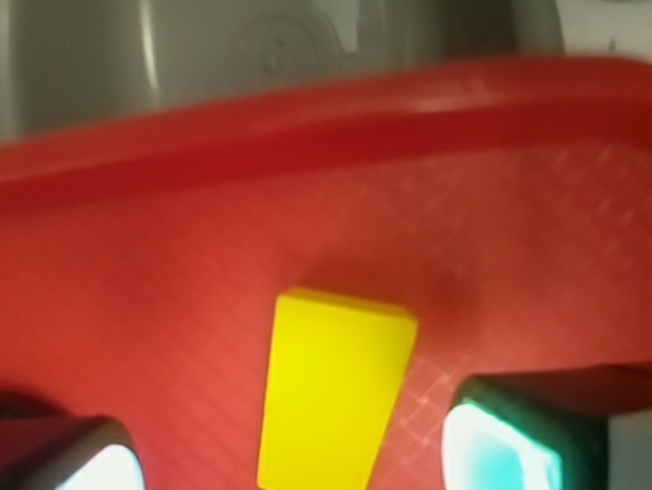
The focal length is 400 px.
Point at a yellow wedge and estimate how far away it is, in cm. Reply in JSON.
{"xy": [331, 398], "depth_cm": 9.4}
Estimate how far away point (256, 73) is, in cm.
15.6
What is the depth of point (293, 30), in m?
0.15
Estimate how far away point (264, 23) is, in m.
0.15
